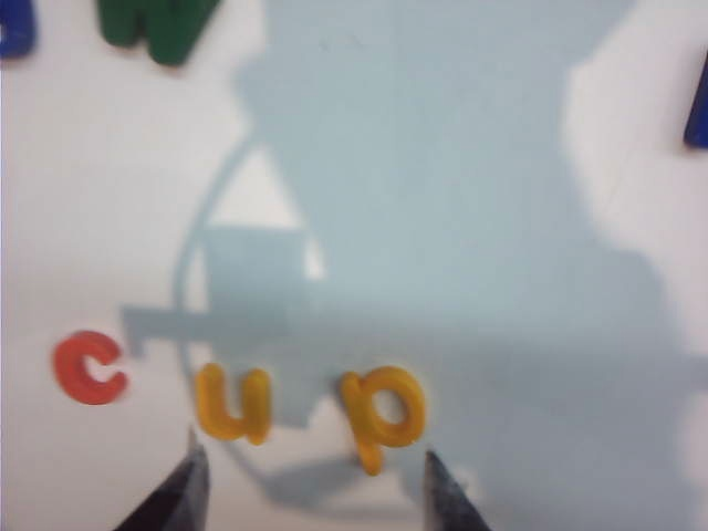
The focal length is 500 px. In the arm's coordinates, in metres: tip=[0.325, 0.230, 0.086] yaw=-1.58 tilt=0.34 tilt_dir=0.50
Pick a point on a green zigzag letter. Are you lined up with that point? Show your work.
Green zigzag letter: at (170, 22)
Spot straight below the gripper: (362, 348)
Offset right in the image ≈ -0.046 m
Offset up in the image ≈ 0.086 m
Image right, in the arm's axes = (cos(yaw), sin(yaw)) = (cos(-1.58), sin(-1.58)) = (-0.009, -1.000)
Image up, in the arm's axes = (-sin(yaw), cos(yaw)) = (1.000, -0.009)
Move = offset right × image right + offset up × image up = -0.046 × (-0.009, -1.000) + 0.086 × (1.000, -0.009) = (0.086, 0.045) m
Target = tip + move = (0.325, 0.230) + (0.086, 0.045) = (0.411, 0.275) m
Length of the move = √(0.086² + 0.045²) = 0.097 m
Lined up (within 0.02 m)? 0.097 ≥ 0.02, so no
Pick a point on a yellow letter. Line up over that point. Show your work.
Yellow letter: at (372, 430)
Spot straight below the gripper: (362, 348)
Offset right in the image ≈ 0.003 m
Offset up in the image ≈ -0.025 m
Image right, in the arm's axes = (cos(yaw), sin(yaw)) = (cos(-1.58), sin(-1.58)) = (-0.009, -1.000)
Image up, in the arm's axes = (-sin(yaw), cos(yaw)) = (1.000, -0.009)
Move = offset right × image right + offset up × image up = 0.003 × (-0.009, -1.000) + (-0.025) × (1.000, -0.009) = (-0.025, -0.003) m
Target = tip + move = (0.325, 0.230) + (-0.025, -0.003) = (0.300, 0.227) m
Length of the move = √((-0.025)² + (-0.003)²) = 0.025 m
Lined up already (within 0.02 m)? 0.025 ≥ 0.02, so no
